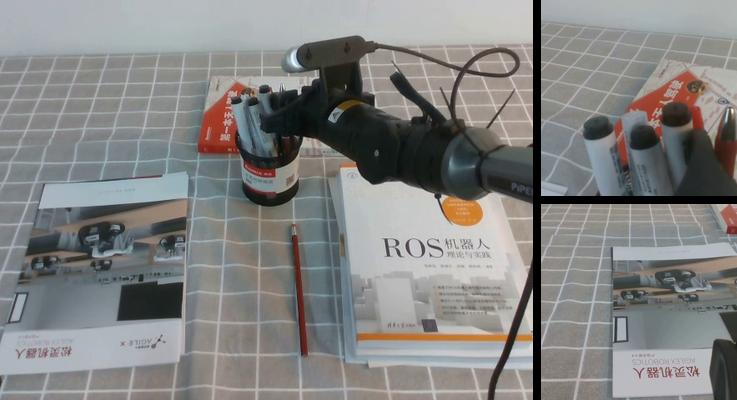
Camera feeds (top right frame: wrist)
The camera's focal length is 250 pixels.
**Let me know whether the spot at column 570, row 160 is farther from the camera than 0.2 m. (yes/no)**
yes

**What depth does the camera see the grey marker located at column 678, row 143 at, in metres? Number only.**
0.122

**Estimate how far from the lens the red pen located at column 727, row 138 is. Measure in metres. Number only.**
0.124

**I need the actual distance from the spot at column 736, row 98 to the red pen located at column 727, row 138, not the on-screen one. Measure in metres. Number only.**
0.187

**How do the spot at column 736, row 98 and the spot at column 677, row 49 compare, which is closer to the camera?**
spot at column 736, row 98

**What's the distance from my viewpoint to the spot at column 636, row 118, in metres? Number only.**
0.139

